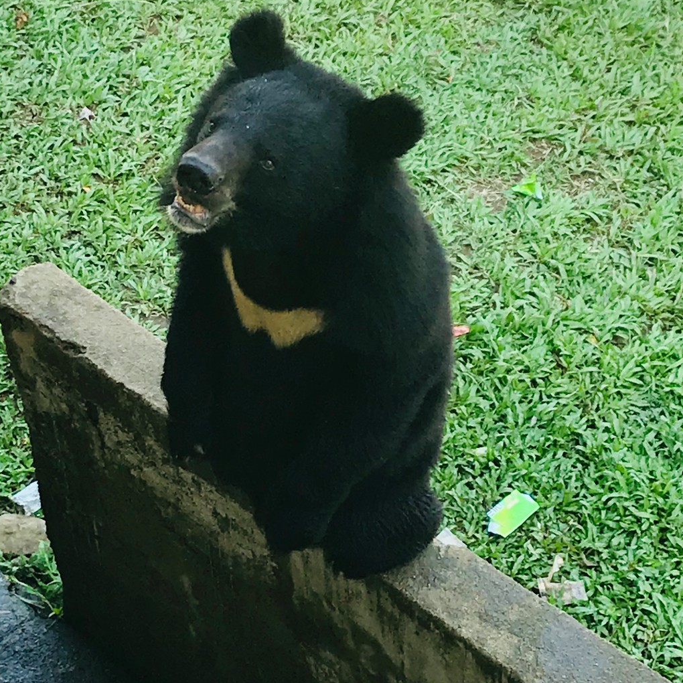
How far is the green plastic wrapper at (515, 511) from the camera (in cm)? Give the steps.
Edge pixels: (488, 533), (530, 495)
Real size: about 16.2 cm
Size in pixels = sqrt((530 - 488)^2 + (533 - 495)^2) = 57 px
Focal length: about 1270 px
Depth = focal length * real size / size in pixels = 1270 * 16.2 / 57 = 360.9 cm
